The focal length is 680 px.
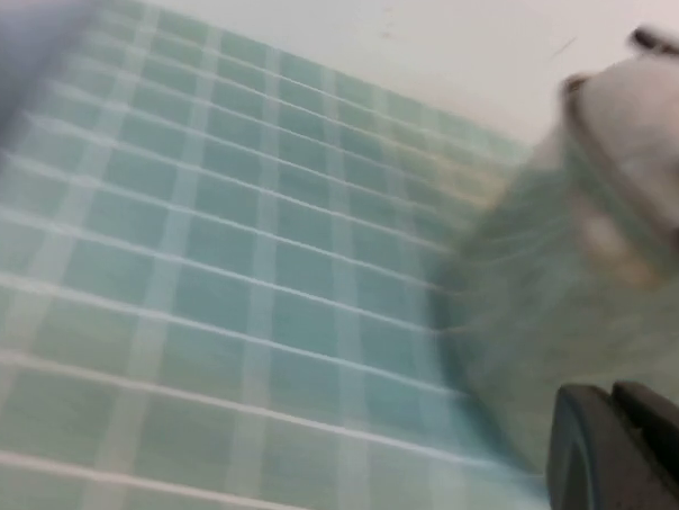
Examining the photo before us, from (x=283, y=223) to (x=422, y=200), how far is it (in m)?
0.138

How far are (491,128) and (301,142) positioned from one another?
0.805 feet

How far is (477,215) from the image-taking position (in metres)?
0.520

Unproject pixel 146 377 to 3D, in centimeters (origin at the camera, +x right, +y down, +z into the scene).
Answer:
(-7.7, 4.9, 27.3)

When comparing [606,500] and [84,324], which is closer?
[606,500]

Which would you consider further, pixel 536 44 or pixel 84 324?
pixel 536 44

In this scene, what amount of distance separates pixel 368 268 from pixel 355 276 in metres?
0.015

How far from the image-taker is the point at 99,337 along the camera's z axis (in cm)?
27.7

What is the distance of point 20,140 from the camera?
349mm

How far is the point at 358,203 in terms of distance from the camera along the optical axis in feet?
1.496

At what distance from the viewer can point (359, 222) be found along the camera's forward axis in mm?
439

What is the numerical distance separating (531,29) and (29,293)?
18.56 inches

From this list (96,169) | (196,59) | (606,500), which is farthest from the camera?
(196,59)

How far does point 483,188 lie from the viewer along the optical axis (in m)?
0.563

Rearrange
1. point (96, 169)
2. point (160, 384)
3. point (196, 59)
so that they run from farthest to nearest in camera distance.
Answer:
1. point (196, 59)
2. point (96, 169)
3. point (160, 384)

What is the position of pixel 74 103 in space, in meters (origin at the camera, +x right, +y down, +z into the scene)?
(-0.152, -0.087, 0.394)

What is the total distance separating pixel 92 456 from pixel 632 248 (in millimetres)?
227

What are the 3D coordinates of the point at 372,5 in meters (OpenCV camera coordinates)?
(0.027, -0.206, 0.564)

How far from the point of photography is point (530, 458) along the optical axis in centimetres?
33.7

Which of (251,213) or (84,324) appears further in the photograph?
(251,213)

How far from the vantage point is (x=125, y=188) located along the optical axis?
35.7 cm

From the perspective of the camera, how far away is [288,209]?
41.2 cm
